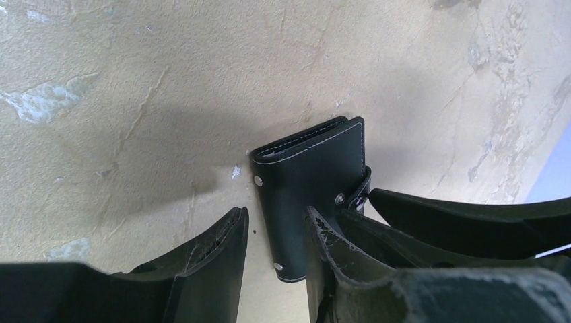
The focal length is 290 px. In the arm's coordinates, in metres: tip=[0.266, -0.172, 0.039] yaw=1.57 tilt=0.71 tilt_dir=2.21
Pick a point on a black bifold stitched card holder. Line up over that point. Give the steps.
Black bifold stitched card holder: pixel (312, 173)
Spot straight below the gripper: (246, 188)
Error right in the image ≈ 0.034 m
Error up in the image ≈ 0.008 m
Image right, in the arm's axes = (cos(yaw), sin(yaw)) = (cos(1.57), sin(1.57)) = (0.001, 1.000)
Image up, in the arm's axes = (-sin(yaw), cos(yaw)) = (-1.000, 0.001)
Move = error right × image right + error up × image up = 0.034 × (0.001, 1.000) + 0.008 × (-1.000, 0.001) = (-0.008, 0.034) m
Target = tip + move = (0.266, -0.172) + (-0.008, 0.034) = (0.258, -0.138) m
Distance to move = √((-0.008)² + 0.034²) = 0.035 m
Lined up already (within 0.02 m)? 0.035 ≥ 0.02, so no
